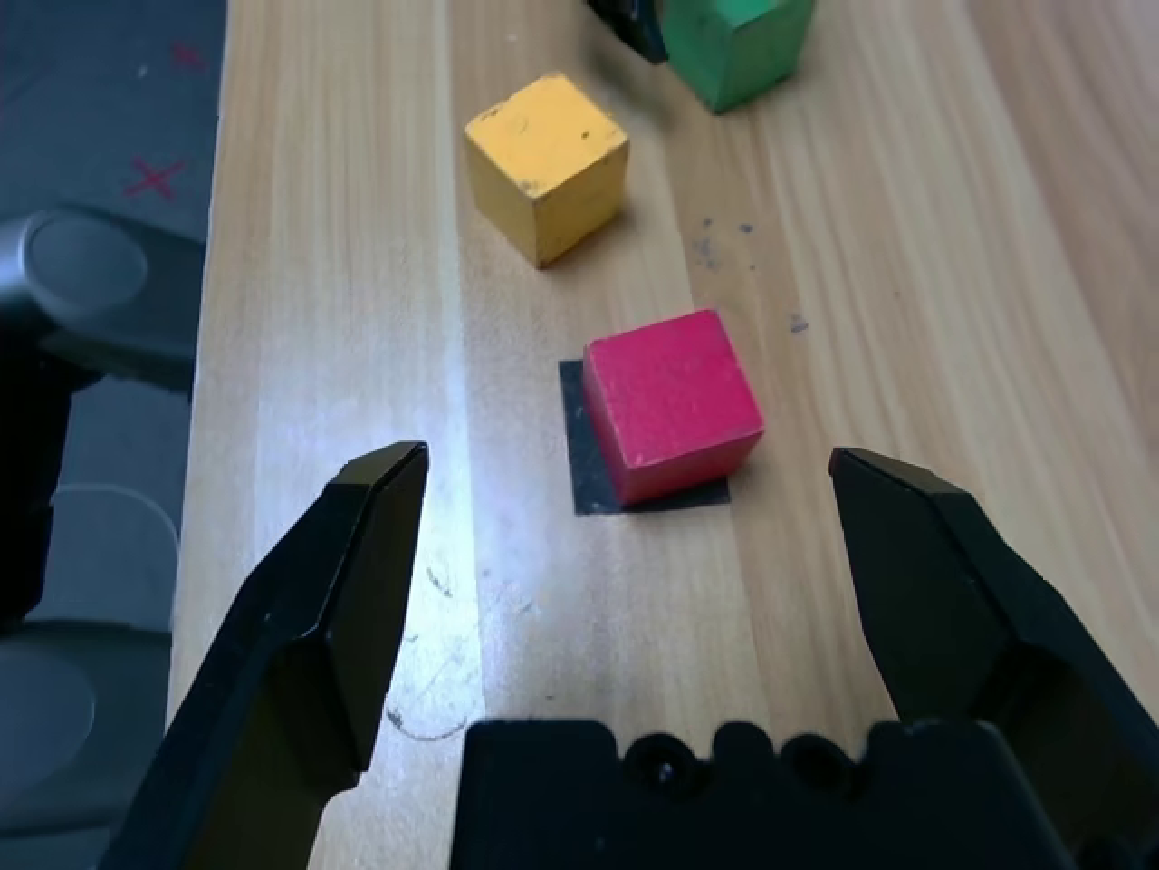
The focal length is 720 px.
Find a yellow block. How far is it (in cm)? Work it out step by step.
Location: (545, 153)
Edges: (492, 109), (603, 224)
Size in the image = √((603 − 492)² + (224 − 109)²) = 160 px
Actual size ≈ 5.3 cm
Depth = focal length × actual size ÷ size in the image = 720 × 5.3 ÷ 160 = 23.9 cm
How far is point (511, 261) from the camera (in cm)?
25.1
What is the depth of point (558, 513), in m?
0.219
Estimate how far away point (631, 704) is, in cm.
19.9
